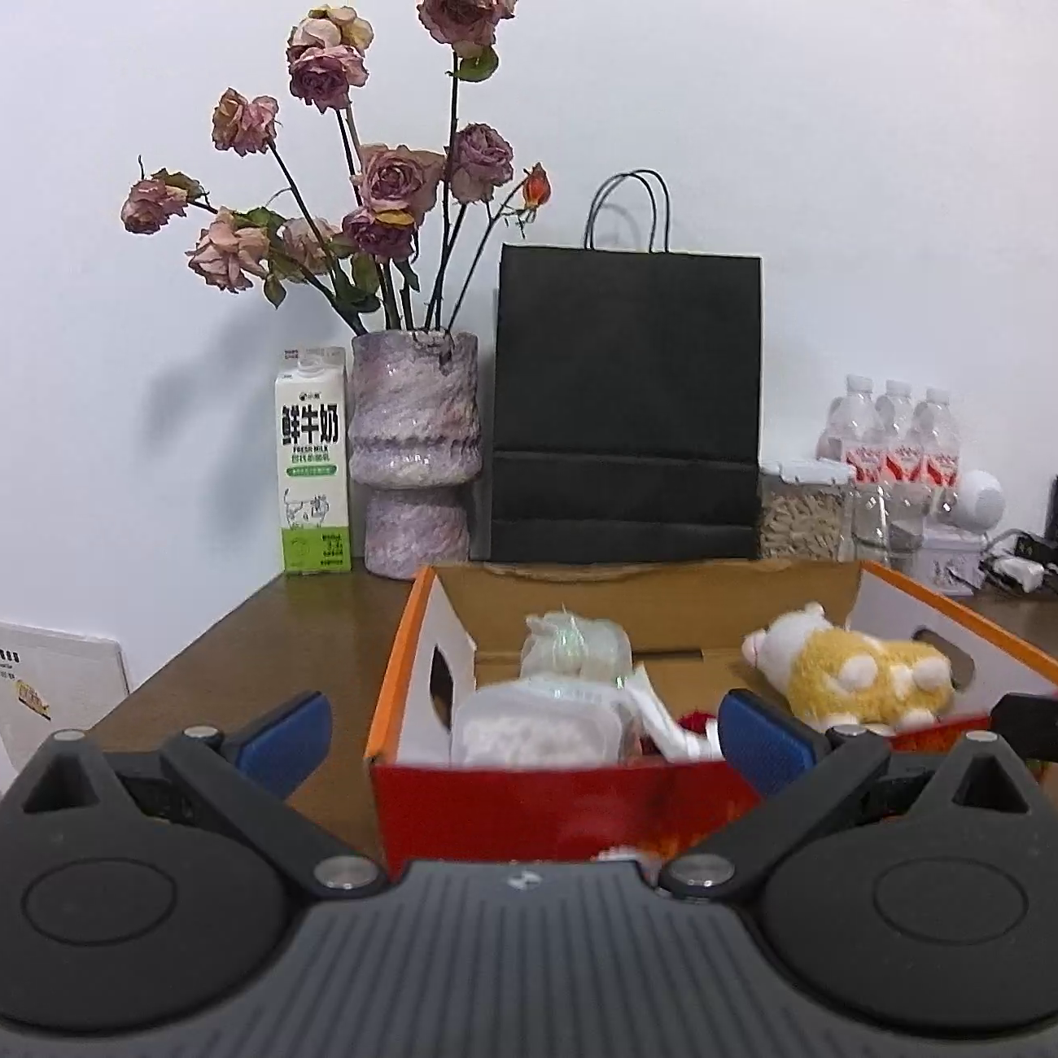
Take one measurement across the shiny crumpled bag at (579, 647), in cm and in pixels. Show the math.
Actual size ≈ 6.0 cm
Opposite edges: (524, 642), (631, 652)
Size in the image = √((631 - 524)² + (652 - 642)²) = 107 px
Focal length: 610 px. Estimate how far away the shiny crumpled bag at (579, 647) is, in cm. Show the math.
Depth = focal length × actual size / size in the image = 610 × 6.0 / 107 = 34.2 cm
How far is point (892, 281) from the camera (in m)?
0.596
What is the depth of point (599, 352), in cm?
53.4
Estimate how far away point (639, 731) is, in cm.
23.9
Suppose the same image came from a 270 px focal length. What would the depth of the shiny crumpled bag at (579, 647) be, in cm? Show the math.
Depth = focal length × actual size / size in the image = 270 × 6.0 / 107 = 15.1 cm
